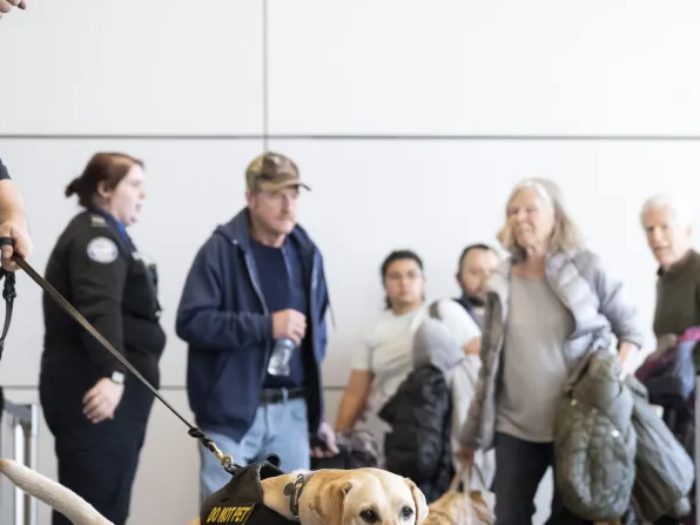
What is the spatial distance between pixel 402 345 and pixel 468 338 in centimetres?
38

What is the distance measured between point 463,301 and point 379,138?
1.31 metres

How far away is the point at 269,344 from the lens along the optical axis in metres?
5.97

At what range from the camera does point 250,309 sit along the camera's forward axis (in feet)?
20.0

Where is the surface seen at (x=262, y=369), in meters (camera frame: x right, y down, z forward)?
(-0.31, 0.38, 5.95)

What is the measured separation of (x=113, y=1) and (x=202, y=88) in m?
0.65

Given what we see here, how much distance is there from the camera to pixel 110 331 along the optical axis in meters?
5.74

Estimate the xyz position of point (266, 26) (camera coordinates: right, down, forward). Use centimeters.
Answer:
(-44, -123, 883)

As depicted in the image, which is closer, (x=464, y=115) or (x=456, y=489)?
(x=456, y=489)

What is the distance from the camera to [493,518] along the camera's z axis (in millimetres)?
6013

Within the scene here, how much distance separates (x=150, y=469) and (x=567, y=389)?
3336mm

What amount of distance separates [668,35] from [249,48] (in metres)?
2.21

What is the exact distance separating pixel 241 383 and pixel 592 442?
125cm

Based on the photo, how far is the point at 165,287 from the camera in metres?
8.66

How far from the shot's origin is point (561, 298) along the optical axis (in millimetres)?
5925

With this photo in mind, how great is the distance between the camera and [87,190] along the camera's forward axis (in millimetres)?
6042

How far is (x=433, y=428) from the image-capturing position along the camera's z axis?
7003 millimetres

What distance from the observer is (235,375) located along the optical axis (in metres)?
5.93

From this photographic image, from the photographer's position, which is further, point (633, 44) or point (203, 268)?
point (633, 44)

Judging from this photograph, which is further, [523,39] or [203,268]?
[523,39]

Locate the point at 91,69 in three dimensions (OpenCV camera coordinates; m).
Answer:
(-1.34, -0.99, 8.78)
